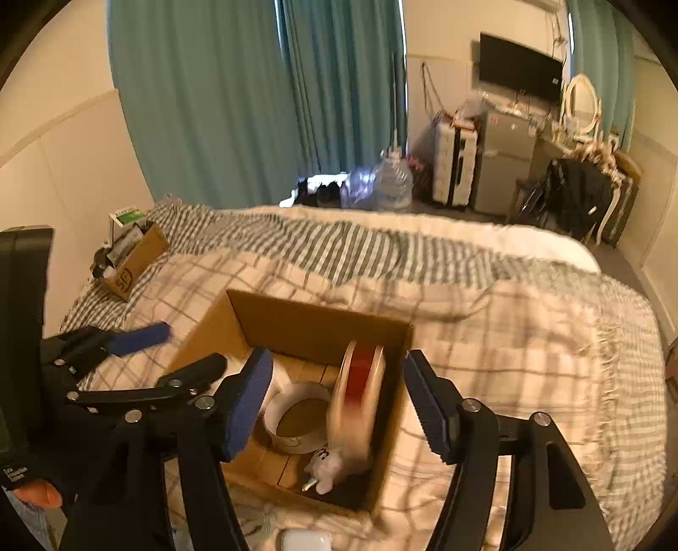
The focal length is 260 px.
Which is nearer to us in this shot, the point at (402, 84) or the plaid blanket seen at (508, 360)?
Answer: plaid blanket seen at (508, 360)
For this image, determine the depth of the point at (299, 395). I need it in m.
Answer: 0.283
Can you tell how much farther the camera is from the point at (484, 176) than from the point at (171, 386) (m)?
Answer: 1.411
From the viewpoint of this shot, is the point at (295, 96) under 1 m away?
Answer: No
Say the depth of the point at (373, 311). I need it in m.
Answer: 0.357
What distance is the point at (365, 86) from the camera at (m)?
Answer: 1.638
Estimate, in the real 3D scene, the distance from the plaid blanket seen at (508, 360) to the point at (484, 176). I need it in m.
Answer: 1.723
